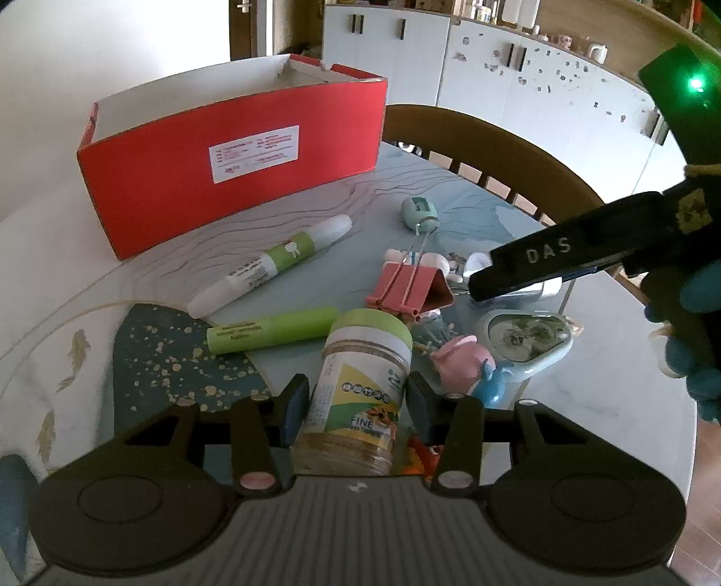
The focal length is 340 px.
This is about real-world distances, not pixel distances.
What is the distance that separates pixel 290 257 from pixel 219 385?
0.10 metres

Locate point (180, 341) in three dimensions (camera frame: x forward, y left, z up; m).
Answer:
(0.195, 0.113, -0.026)

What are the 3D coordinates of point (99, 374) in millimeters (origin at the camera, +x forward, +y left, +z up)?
(170, 168, -49)

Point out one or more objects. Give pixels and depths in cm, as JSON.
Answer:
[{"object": "counter", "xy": [607, 406], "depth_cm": 18.2}]

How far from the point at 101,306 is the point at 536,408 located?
0.28 meters

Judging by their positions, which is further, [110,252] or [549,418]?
[110,252]

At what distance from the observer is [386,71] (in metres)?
1.79

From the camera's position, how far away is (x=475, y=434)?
7.5cm

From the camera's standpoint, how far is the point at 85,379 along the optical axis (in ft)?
0.54

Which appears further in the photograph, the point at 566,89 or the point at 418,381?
the point at 566,89

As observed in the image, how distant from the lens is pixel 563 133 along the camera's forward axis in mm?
1335

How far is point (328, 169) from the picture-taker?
0.32 metres

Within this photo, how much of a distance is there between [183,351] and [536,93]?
72.77 inches

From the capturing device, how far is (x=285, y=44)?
2252mm

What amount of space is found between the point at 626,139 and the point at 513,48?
72.4cm

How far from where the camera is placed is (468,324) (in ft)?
0.73

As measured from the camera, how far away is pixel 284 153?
26.9cm

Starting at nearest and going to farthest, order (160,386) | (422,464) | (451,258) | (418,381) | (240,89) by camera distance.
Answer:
1. (418,381)
2. (422,464)
3. (160,386)
4. (451,258)
5. (240,89)
